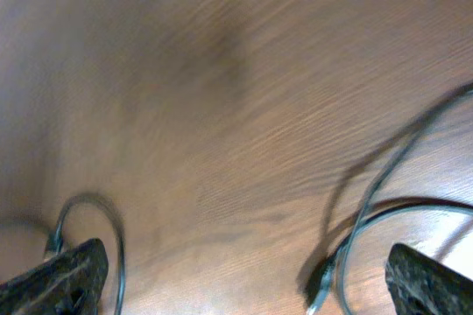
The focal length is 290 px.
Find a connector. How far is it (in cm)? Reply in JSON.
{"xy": [319, 283], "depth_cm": 24.9}
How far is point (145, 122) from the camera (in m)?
0.274
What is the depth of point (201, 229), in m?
0.276
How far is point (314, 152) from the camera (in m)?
0.232
